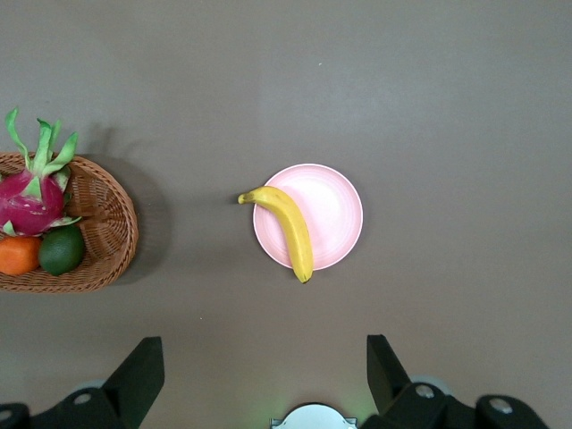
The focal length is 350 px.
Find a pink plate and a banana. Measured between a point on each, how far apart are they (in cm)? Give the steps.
Pink plate: at (326, 198), depth ≈ 63.2 cm
Banana: at (273, 198), depth ≈ 59.8 cm
Offset in the image plane ≈ 9.6 cm
Depth offset = 63.2 − 59.8 = 3.4 cm
Straight-line distance = √(offset in the image plane² + depth offset²) = √(9.6² + 3.4²) = 10.2 cm
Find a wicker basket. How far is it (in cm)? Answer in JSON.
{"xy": [108, 223], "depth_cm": 63.4}
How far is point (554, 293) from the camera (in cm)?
67.1
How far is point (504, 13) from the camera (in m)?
0.573
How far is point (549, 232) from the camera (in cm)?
64.7
